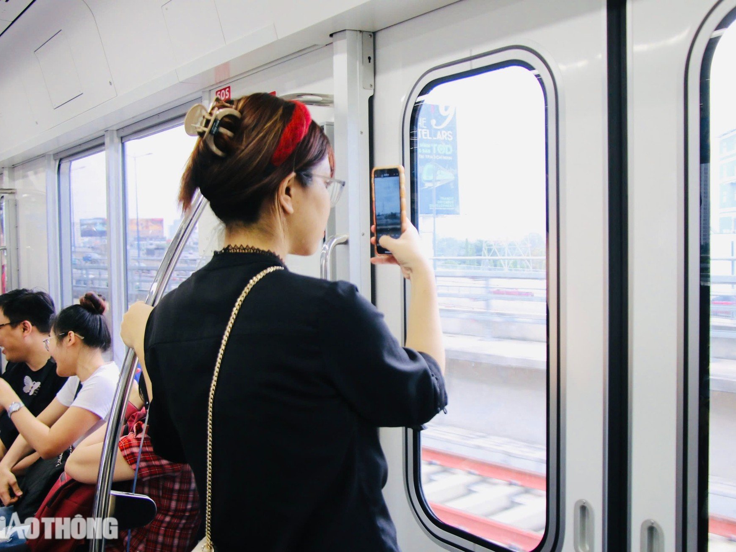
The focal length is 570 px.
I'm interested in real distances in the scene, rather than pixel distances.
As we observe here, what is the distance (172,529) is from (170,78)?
1890 millimetres

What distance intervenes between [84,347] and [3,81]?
9.73 feet

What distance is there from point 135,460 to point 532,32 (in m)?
1.85

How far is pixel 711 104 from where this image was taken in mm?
1204

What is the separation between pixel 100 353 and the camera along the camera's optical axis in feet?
9.24

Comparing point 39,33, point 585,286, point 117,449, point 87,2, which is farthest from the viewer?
point 39,33

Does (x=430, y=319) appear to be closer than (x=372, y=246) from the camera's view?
Yes

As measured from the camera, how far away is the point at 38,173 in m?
4.88

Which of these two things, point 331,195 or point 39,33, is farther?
point 39,33

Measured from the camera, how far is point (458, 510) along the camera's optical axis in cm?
178

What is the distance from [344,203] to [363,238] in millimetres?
136

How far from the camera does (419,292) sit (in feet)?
3.69

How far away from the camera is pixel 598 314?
4.49ft

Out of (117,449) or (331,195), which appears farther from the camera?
(117,449)

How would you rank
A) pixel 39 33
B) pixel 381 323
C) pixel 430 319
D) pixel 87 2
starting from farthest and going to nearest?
pixel 39 33 > pixel 87 2 > pixel 430 319 > pixel 381 323

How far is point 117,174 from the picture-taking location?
12.8 ft

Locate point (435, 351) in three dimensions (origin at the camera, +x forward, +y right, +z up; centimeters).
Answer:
(105, 12, -14)

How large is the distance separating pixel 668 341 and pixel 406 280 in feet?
2.73

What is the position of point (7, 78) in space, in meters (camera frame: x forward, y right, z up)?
(4.47, -2.76, 1.51)

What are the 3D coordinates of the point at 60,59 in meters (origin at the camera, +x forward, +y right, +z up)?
(3.66, -1.94, 1.36)

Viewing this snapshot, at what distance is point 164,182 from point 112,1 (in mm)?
1134

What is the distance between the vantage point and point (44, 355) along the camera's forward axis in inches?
135

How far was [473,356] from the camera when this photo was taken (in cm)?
178
